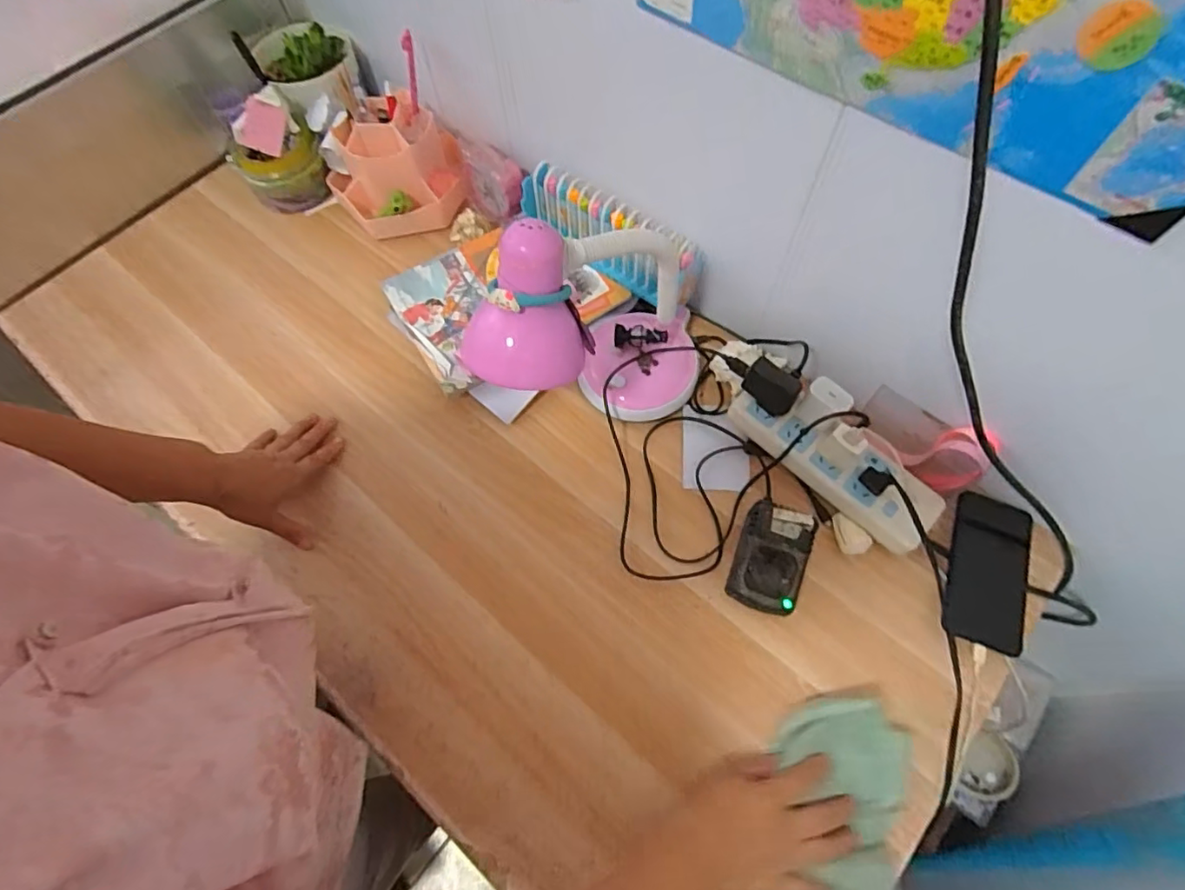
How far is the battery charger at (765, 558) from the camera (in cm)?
59.1
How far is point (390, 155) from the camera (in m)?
0.717
